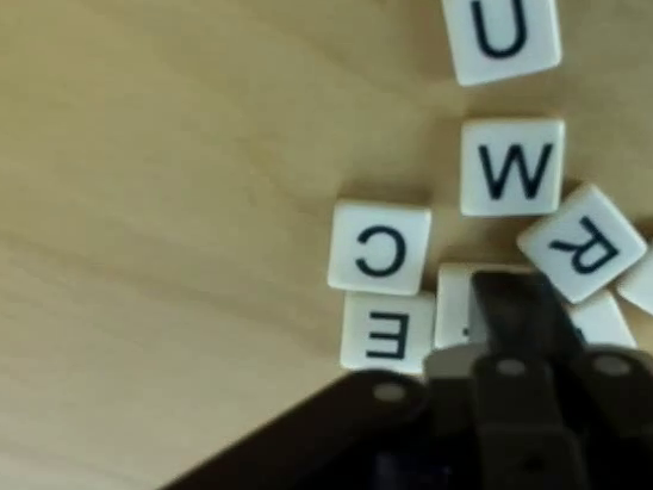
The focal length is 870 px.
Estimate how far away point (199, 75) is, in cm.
16.0
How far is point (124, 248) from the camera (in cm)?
17.5
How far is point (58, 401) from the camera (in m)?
0.19
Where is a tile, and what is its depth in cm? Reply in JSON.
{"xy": [498, 4], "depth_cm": 14.9}
